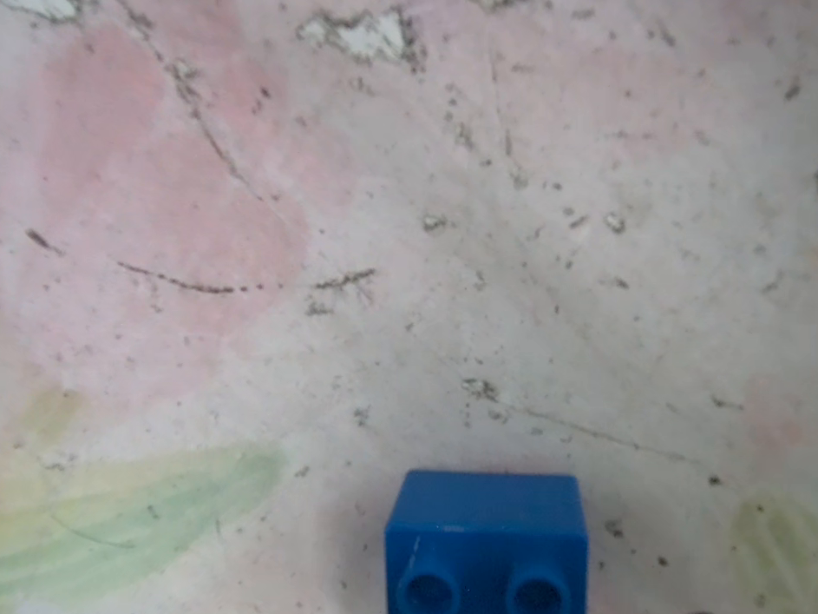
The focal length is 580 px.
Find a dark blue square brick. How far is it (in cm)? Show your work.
Position in the image: (487, 536)
Edges: (387, 598), (585, 604)
Size in pixels = sqrt((585 - 387)**2 + (604 - 598)**2) = 198 px
True size ~ 3.0 cm
Depth = focal length * true size / size in pixels = 580 * 3.0 / 198 = 8.8 cm
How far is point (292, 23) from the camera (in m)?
0.096
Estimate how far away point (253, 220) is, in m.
0.103
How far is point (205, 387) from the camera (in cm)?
10.9
